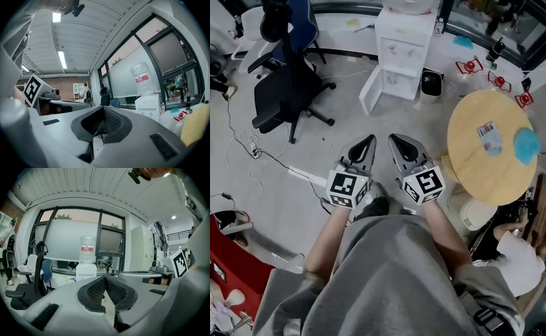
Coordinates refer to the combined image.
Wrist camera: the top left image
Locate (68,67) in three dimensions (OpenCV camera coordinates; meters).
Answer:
(-2.265, -0.951, 2.703)

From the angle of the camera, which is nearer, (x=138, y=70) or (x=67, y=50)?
(x=138, y=70)

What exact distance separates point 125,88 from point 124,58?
3.381ft

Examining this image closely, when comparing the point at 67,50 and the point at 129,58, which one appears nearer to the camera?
the point at 129,58

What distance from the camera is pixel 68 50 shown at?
161.6 centimetres

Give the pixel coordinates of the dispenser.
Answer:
(148, 105)

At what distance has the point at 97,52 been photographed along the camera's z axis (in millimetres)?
2199

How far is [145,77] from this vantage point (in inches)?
20.20

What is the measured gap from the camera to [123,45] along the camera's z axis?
4.900 feet

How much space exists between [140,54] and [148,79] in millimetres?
985

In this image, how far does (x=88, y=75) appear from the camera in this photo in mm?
3739

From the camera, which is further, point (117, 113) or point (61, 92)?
point (61, 92)

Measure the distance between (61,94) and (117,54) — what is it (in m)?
3.97

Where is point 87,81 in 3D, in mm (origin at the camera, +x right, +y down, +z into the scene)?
(-1262, -109, 3696)

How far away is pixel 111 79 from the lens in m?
2.26

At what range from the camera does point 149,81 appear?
488 millimetres

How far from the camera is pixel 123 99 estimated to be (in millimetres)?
2027

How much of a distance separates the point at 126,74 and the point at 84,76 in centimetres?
314.5
